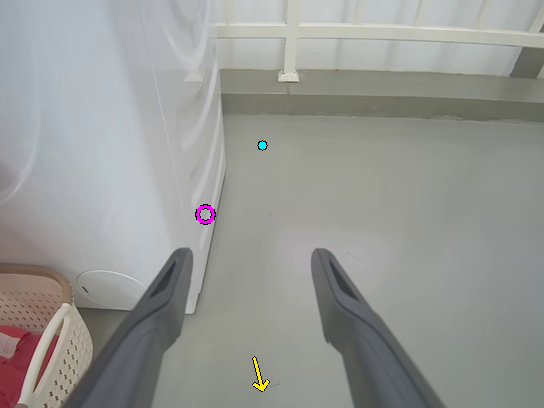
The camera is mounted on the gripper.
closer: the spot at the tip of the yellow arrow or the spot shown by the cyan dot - the spot at the tip of the yellow arrow
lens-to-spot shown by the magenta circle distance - 20.2 in
